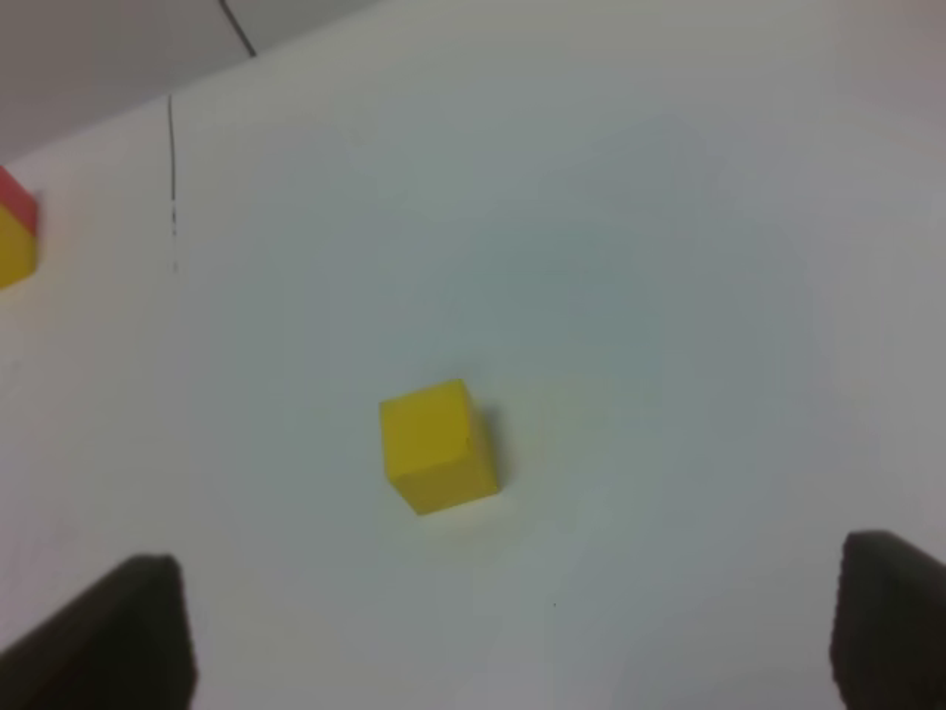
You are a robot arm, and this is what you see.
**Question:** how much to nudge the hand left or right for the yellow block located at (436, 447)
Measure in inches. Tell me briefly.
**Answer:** About 0.7 inches to the left.

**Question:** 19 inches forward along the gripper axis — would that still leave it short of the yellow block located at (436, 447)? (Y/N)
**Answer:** N

